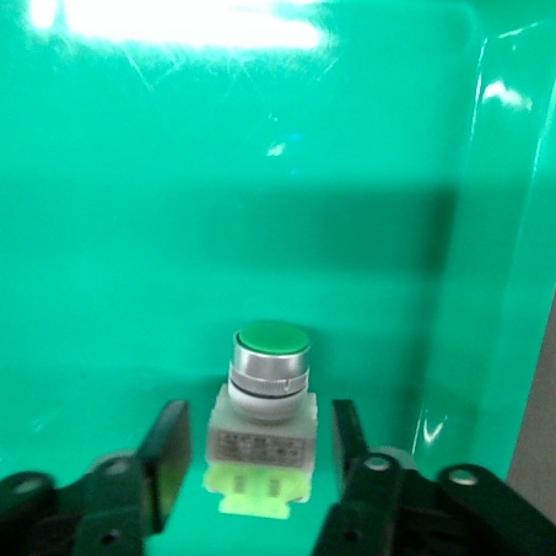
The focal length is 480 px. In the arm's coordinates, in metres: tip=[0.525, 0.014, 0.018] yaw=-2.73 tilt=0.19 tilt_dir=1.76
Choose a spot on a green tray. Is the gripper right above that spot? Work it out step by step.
Green tray: pixel (140, 151)
Going straight down, the gripper lands at: (261, 446)
Error right in the image ~ -0.038 m
Error up in the image ~ 0.100 m
Image right, in the arm's axes = (cos(yaw), sin(yaw)) = (cos(-2.73), sin(-2.73)) = (-0.916, -0.400)
Image up, in the arm's axes = (-sin(yaw), cos(yaw)) = (0.400, -0.916)
Move = error right * image right + error up * image up = -0.038 * (-0.916, -0.400) + 0.100 * (0.400, -0.916) = (0.075, -0.076) m
New position = tip + move = (0.525, 0.014) + (0.075, -0.076) = (0.600, -0.062) m
Distance to move = sqrt(0.075**2 + (-0.076)**2) = 0.107 m
Lined up (within 0.02 m)? 0.107 >= 0.02, so no
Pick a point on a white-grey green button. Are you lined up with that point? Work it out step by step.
White-grey green button: pixel (263, 426)
Going straight down, the gripper lands at: (261, 446)
Error right in the image ~ 0.002 m
Error up in the image ~ 0.013 m
Image right, in the arm's axes = (cos(yaw), sin(yaw)) = (cos(-2.73), sin(-2.73)) = (-0.916, -0.400)
Image up, in the arm's axes = (-sin(yaw), cos(yaw)) = (0.400, -0.916)
Move = error right * image right + error up * image up = 0.002 * (-0.916, -0.400) + 0.013 * (0.400, -0.916) = (0.003, -0.013) m
New position = tip + move = (0.525, 0.014) + (0.003, -0.013) = (0.528, 0.001) m
Distance to move = sqrt(0.003**2 + (-0.013)**2) = 0.013 m
Lined up (within 0.02 m)? 0.013 < 0.02, so yes
